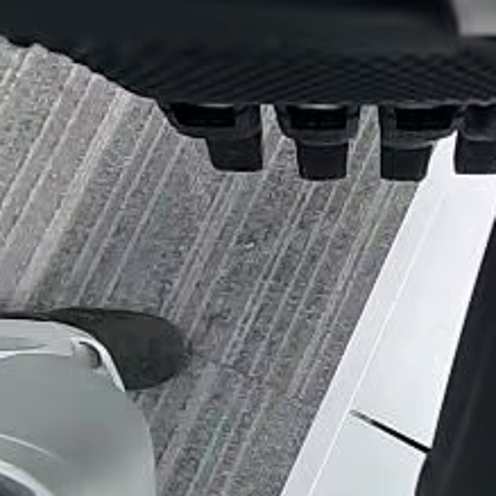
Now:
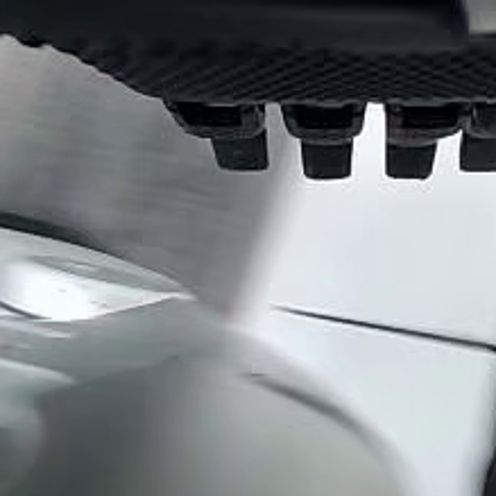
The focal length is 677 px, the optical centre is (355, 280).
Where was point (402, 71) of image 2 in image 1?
on the gripper
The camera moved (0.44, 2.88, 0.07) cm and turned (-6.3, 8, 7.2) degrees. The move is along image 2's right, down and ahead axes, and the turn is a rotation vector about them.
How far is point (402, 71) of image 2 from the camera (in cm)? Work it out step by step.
Match in image 1: it moves with the camera, so can't triangulate
Depth ≈ 6.7 cm
